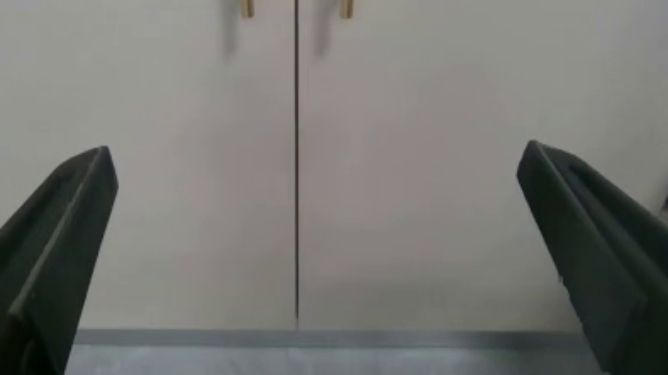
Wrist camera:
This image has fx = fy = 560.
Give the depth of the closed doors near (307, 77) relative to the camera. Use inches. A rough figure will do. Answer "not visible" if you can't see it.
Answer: roughly 20 in
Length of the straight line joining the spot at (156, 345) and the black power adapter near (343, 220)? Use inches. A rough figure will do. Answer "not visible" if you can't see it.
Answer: not visible
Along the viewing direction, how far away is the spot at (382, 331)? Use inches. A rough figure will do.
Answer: roughly 32 in
